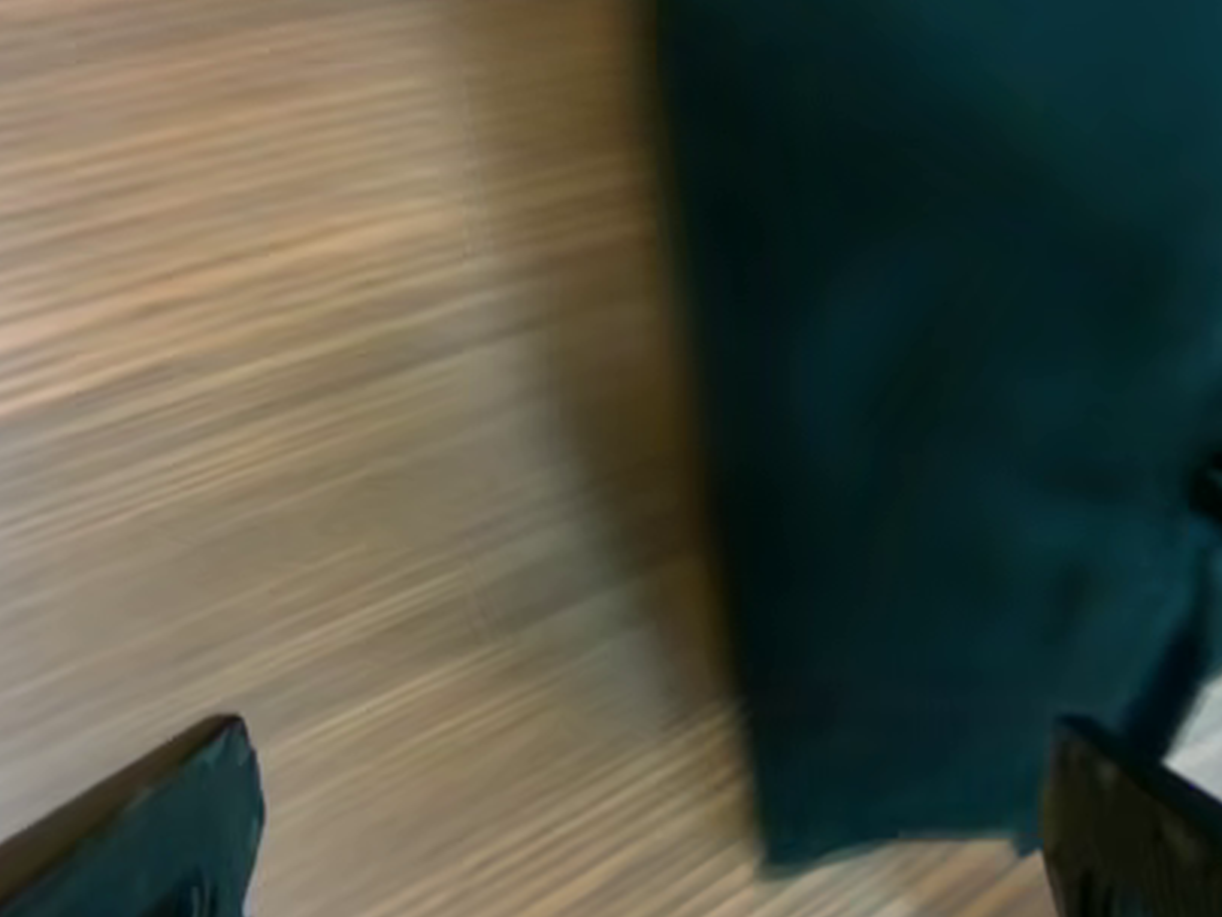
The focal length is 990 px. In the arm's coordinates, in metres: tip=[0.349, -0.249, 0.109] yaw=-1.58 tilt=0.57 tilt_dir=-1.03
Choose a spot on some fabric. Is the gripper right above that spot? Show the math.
Fabric: at (1042, 86)
Where the gripper would land: (367, 488)
Offset right in the picture: about 0.185 m
Offset up in the picture: about 0.095 m
Picture right, in the arm's axes = (cos(yaw), sin(yaw)) = (cos(-1.58), sin(-1.58)) = (-0.009, -1.000)
Picture up, in the arm's axes = (-sin(yaw), cos(yaw)) = (1.000, -0.009)
Move = offset right * picture right + offset up * picture up = 0.185 * (-0.009, -1.000) + 0.095 * (1.000, -0.009) = (0.093, -0.186) m
Target = tip + move = (0.349, -0.249) + (0.093, -0.186) = (0.442, -0.435) m
Distance to move = sqrt(0.093^2 + (-0.186)^2) = 0.208 m
Lined up (within 0.02 m)? 0.208 >= 0.02, so no
